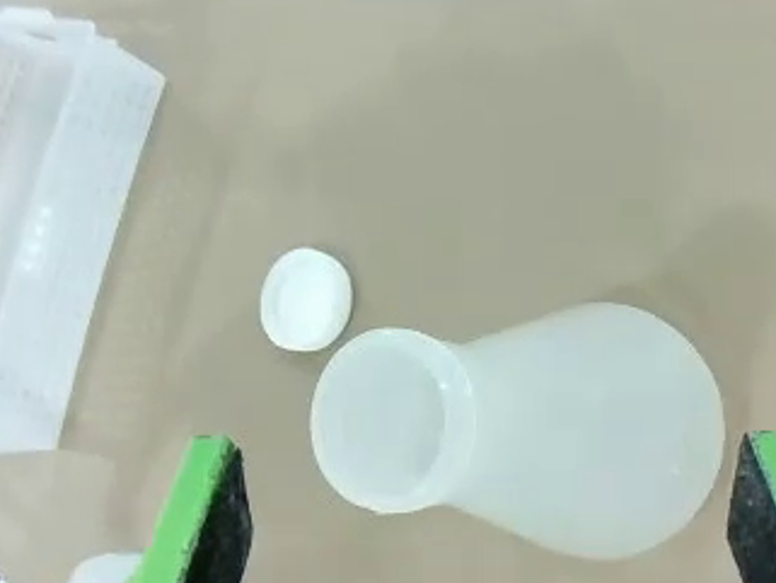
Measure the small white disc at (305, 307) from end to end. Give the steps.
Real size ≈ 5.4 cm
Edges: (305, 247), (305, 351)
Size in pixels = 351 - 247 = 104 px
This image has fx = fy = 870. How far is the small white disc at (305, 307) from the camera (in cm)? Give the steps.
Depth = focal length × real size / size in pixels = 870 × 5.4 / 104 = 45.2 cm
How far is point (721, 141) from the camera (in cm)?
36.3
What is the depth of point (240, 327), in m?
0.476
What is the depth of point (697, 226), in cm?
36.0
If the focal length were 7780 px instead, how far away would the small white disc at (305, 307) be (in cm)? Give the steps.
Depth = focal length × real size / size in pixels = 7780 × 5.4 / 104 = 404.0 cm
